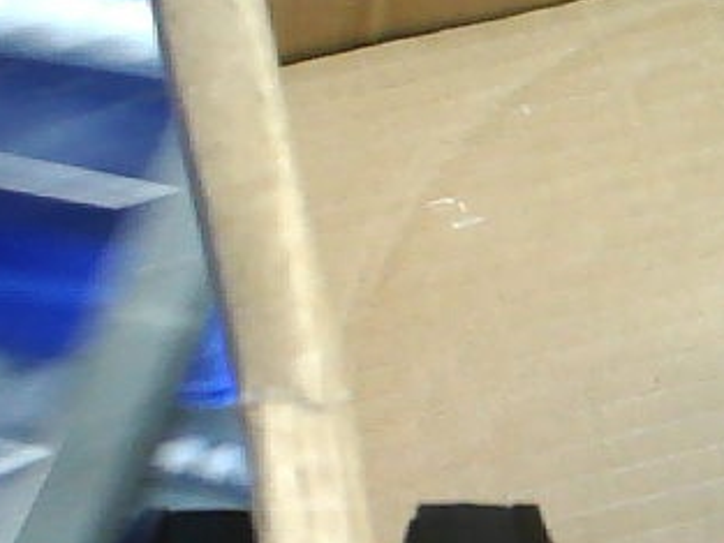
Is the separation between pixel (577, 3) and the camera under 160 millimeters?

No.

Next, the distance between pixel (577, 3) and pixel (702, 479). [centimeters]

14.5 centimeters.

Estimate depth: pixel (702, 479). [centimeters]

29.3 centimeters.

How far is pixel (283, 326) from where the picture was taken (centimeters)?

10.1 centimeters.

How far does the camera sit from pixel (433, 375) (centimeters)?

30.0 centimeters.

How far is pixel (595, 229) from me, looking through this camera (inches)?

12.6 inches.

